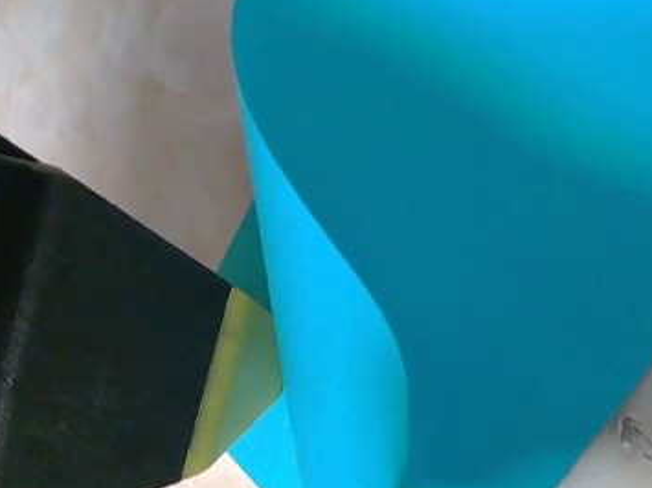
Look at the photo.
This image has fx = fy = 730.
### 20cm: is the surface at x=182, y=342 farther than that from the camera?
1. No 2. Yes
1. No

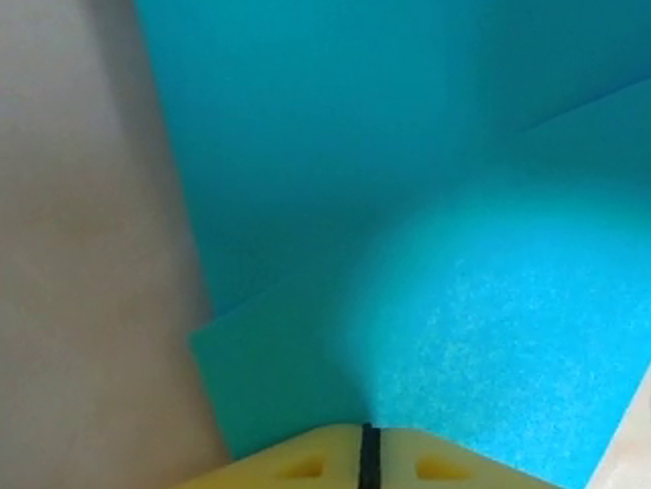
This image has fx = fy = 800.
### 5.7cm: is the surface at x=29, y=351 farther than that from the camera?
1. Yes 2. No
1. Yes

